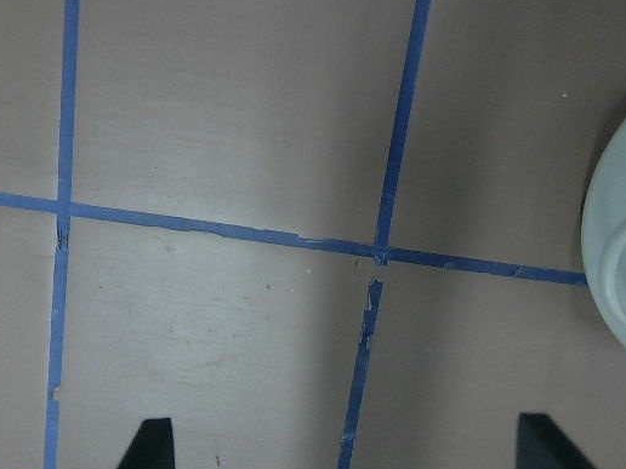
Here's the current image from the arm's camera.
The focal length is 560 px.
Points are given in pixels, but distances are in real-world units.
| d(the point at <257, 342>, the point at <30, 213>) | 197 mm |
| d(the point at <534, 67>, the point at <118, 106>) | 294 mm |
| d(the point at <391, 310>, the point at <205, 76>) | 221 mm |
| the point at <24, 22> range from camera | 384 mm |
